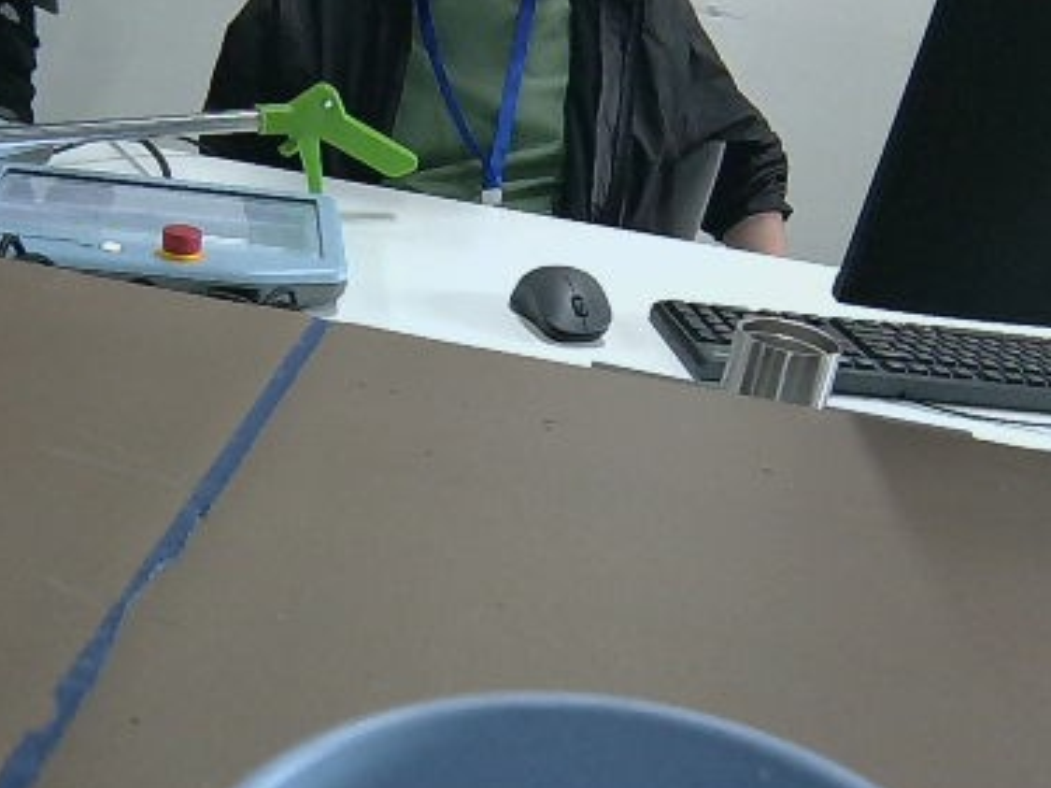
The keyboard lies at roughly 102 cm from the camera.
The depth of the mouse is 102 cm.
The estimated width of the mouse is 8 cm.
